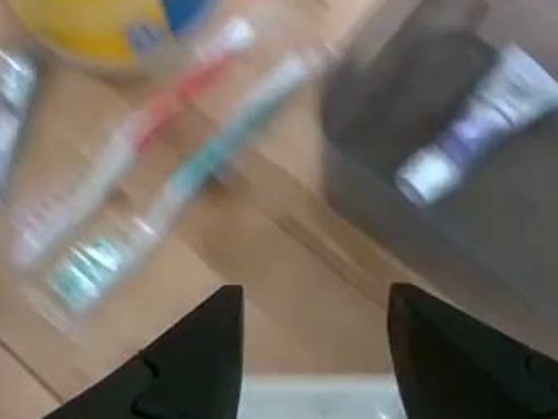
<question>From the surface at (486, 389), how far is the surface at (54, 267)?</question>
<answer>22.1 centimeters</answer>
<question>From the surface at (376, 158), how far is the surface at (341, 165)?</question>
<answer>1.8 centimeters</answer>
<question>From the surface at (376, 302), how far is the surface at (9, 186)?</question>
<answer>18.1 centimeters</answer>
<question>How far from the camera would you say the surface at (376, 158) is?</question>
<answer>26.8 centimeters</answer>
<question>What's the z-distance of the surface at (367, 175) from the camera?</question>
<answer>26.6 centimeters</answer>
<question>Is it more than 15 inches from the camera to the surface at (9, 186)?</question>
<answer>no</answer>
